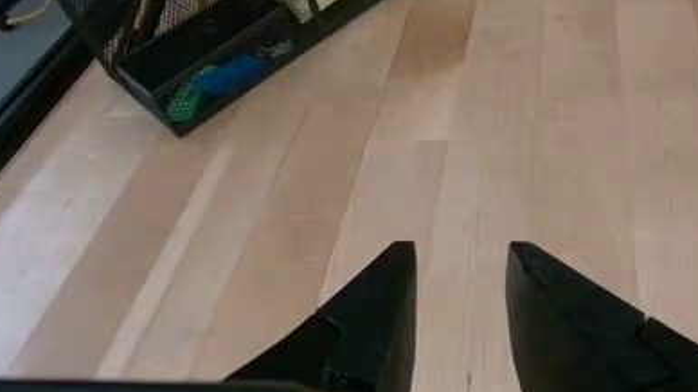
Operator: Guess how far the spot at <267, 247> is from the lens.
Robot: 30.3cm
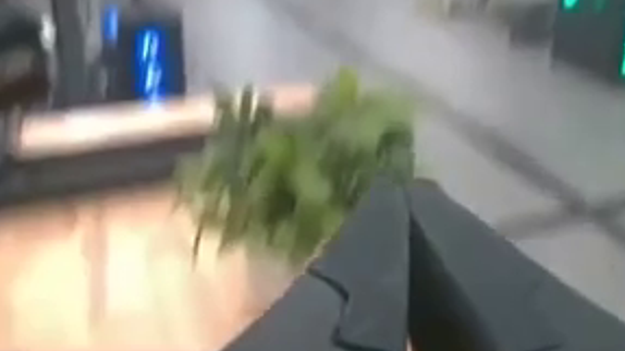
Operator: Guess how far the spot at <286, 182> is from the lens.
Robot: 38.9cm
